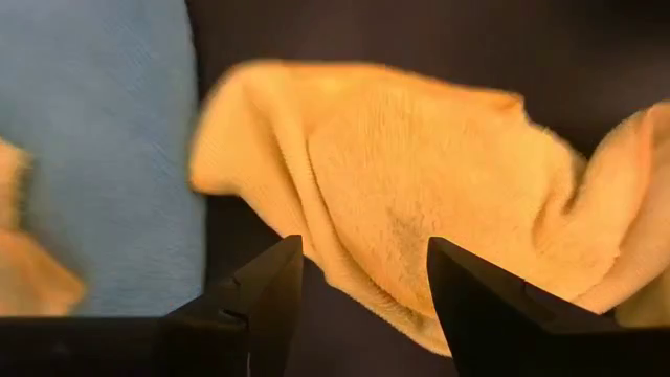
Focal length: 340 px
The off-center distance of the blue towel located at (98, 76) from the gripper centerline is 0.086 m to the left.
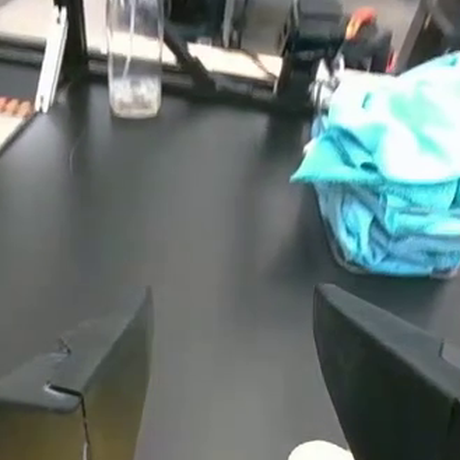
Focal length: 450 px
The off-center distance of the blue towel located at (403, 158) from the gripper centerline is 0.190 m to the right.
